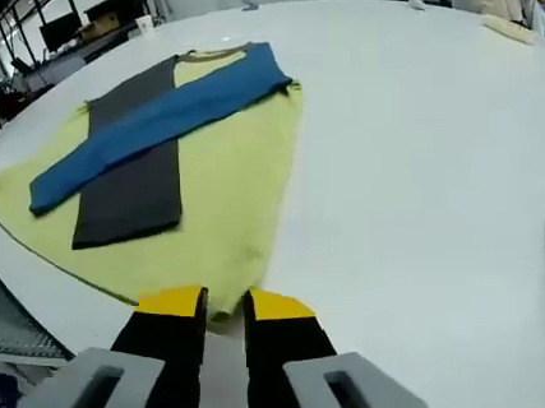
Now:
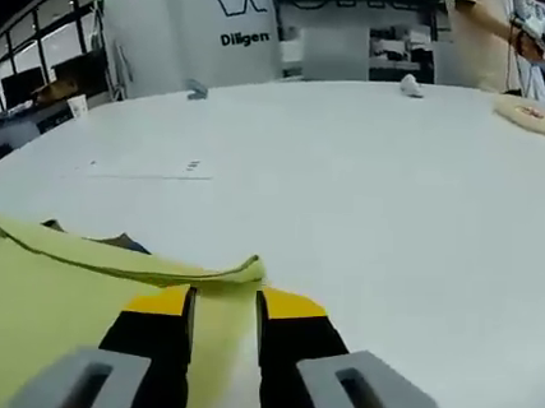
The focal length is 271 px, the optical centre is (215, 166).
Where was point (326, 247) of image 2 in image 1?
[351, 48]
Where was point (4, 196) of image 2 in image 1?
[116, 71]
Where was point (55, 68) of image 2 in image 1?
[88, 12]
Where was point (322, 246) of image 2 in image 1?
[349, 47]
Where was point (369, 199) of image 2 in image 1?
[374, 38]
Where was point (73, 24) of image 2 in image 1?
out of view
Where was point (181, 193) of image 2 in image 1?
[267, 40]
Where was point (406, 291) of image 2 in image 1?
[393, 58]
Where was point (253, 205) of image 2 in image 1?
[311, 39]
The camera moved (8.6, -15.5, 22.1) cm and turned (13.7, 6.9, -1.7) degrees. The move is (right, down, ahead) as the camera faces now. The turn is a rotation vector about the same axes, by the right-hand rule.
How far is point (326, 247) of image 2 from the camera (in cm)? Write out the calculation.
Same point in image 1: (351, 48)
Lens distortion: too large to triangulate
Depth by eye ≈ 19.7 cm
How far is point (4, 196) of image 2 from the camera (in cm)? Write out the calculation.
Same point in image 1: (116, 71)
Lens distortion: too large to triangulate
Depth by eye ≈ 39.3 cm
